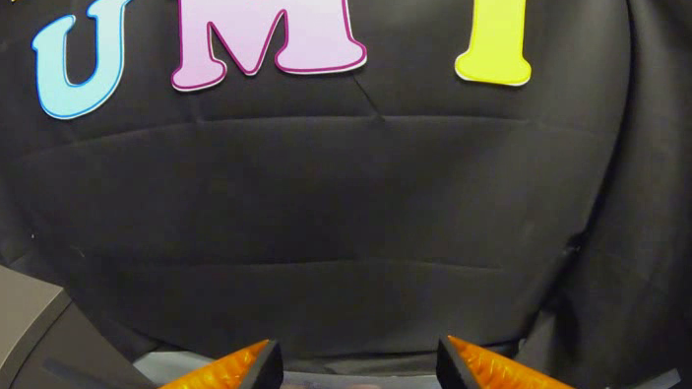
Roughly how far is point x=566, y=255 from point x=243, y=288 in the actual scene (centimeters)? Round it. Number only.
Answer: 74
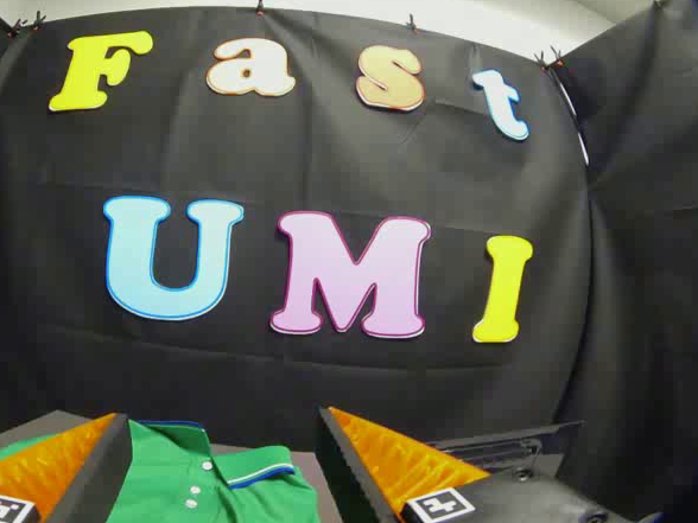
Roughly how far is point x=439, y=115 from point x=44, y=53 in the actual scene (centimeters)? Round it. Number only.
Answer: 143
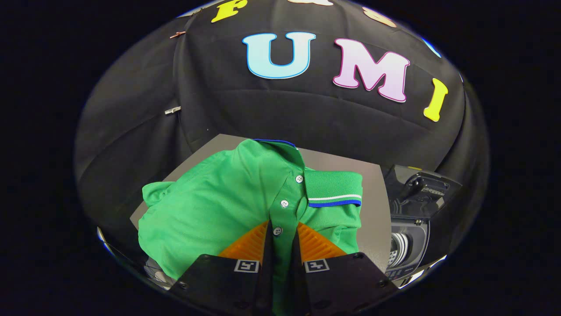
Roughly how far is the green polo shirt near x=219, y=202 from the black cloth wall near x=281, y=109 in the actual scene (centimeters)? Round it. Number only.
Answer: 68
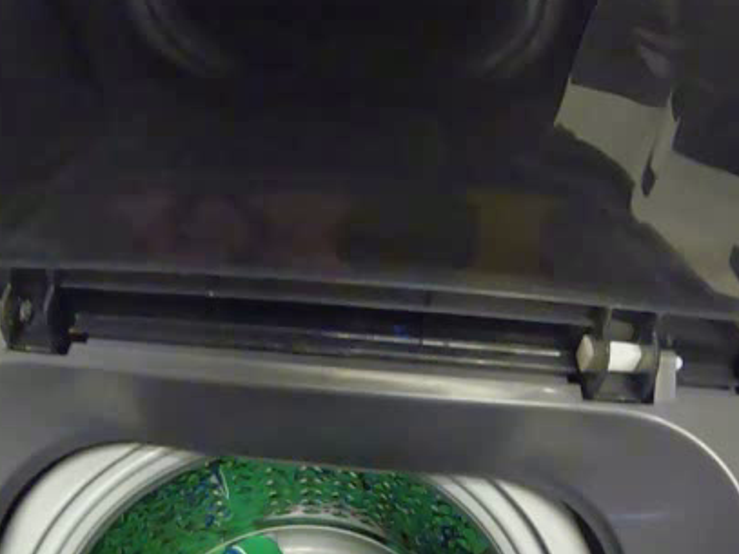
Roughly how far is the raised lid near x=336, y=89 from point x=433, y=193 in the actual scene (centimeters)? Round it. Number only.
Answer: 5
